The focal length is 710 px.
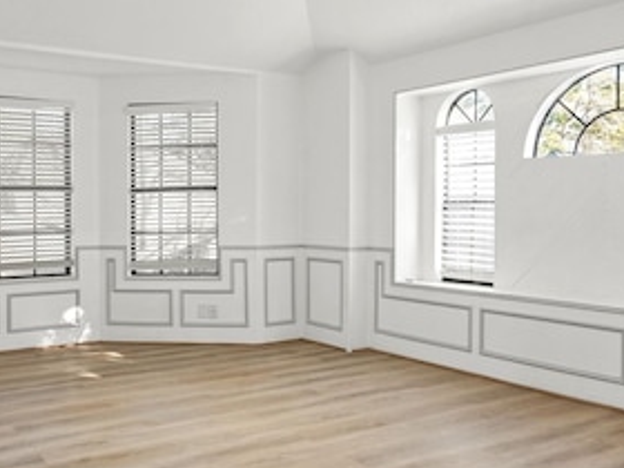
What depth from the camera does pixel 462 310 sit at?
595 centimetres

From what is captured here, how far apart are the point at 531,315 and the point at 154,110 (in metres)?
3.87

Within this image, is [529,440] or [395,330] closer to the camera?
[529,440]

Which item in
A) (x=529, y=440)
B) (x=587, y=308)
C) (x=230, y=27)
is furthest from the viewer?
(x=230, y=27)

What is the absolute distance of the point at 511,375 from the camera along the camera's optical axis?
5592 millimetres

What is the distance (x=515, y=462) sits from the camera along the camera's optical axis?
3843 mm

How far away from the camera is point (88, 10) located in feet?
17.8

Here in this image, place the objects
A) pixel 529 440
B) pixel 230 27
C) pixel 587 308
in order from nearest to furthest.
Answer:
pixel 529 440 → pixel 587 308 → pixel 230 27

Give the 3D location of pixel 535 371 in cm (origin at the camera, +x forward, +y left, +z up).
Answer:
(543, -162, -100)

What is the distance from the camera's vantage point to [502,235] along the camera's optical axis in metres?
5.94

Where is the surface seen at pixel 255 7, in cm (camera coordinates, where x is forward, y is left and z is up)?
(590, 49, 189)

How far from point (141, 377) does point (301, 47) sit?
10.8 ft

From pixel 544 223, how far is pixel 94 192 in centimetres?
408

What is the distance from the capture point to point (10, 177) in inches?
250

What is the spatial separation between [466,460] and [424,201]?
126 inches

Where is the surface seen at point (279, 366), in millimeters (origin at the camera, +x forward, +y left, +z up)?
(5938, 287, -1099)

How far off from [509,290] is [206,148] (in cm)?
310

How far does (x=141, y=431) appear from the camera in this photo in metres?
4.14

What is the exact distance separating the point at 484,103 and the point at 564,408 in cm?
258

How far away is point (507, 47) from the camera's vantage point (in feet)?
18.2

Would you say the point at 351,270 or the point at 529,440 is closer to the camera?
the point at 529,440

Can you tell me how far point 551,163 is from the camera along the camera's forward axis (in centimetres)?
557

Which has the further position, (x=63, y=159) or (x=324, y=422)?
(x=63, y=159)
